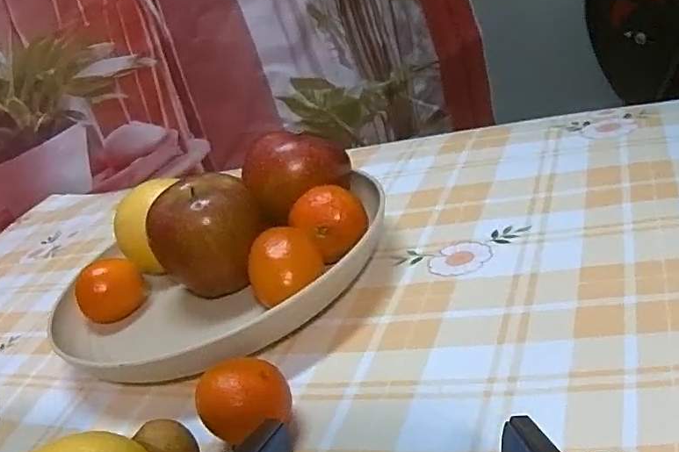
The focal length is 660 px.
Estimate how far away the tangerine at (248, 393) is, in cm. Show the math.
Physical span ≈ 3.5 cm
Opposite edges: (198, 416), (285, 378)
Span in pixels = √((285 − 198)² + (416 − 378)²) = 95 px
Depth = focal length × physical span / span in pixels = 660 × 3.5 / 95 = 24.3 cm
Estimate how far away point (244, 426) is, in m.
0.223
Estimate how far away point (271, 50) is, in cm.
85.9
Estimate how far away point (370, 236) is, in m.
0.302
